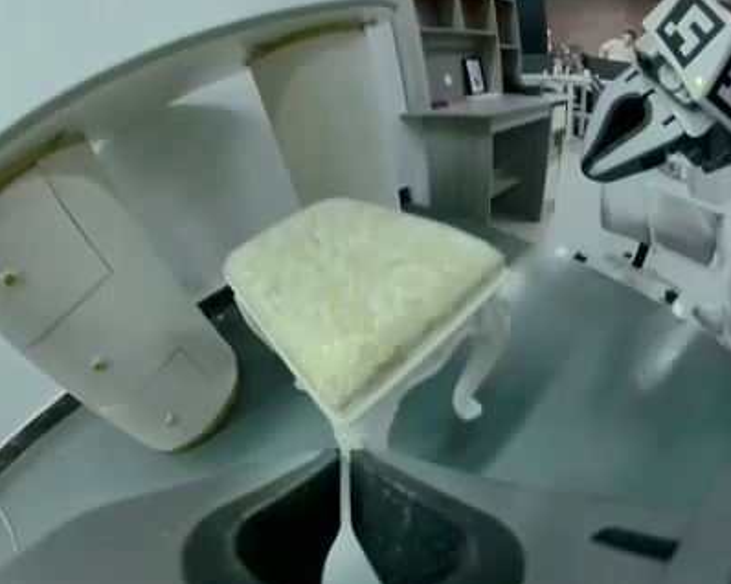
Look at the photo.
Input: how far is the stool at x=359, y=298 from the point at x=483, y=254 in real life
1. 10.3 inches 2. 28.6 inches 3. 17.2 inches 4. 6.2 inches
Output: 4. 6.2 inches
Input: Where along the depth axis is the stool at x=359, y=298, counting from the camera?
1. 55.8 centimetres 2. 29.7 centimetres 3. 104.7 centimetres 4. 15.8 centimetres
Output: 2. 29.7 centimetres
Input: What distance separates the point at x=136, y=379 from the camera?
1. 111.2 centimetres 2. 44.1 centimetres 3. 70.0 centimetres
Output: 2. 44.1 centimetres
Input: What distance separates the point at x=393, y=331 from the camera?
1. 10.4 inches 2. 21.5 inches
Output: 1. 10.4 inches
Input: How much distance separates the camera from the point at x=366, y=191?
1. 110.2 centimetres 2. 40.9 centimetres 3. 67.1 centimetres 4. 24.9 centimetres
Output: 3. 67.1 centimetres
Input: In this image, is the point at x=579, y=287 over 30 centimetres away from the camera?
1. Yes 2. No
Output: 1. Yes
